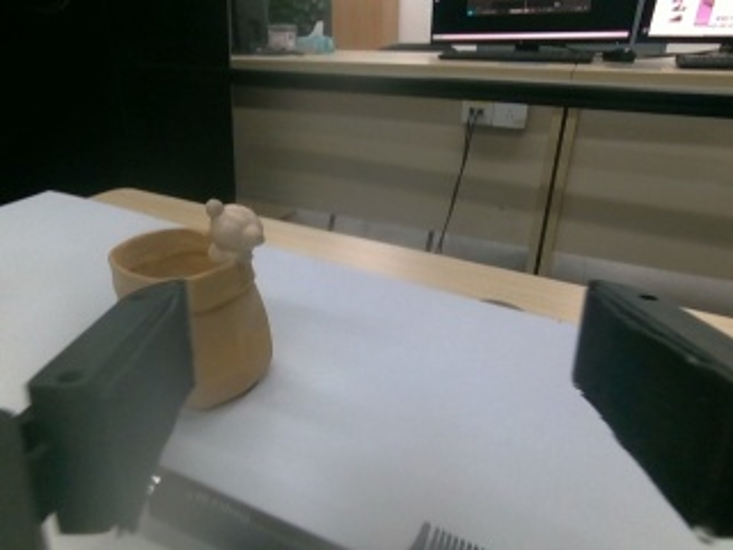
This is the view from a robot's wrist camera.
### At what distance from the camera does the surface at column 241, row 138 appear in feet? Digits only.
6

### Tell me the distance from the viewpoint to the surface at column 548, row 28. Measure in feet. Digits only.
5

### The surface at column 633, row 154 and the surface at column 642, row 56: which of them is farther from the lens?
surface at column 642, row 56

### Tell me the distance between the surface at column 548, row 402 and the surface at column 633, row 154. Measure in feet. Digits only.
4

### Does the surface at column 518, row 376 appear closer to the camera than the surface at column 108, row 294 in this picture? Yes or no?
yes

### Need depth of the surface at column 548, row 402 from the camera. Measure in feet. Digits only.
1

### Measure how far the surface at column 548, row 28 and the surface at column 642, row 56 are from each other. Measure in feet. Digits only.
1

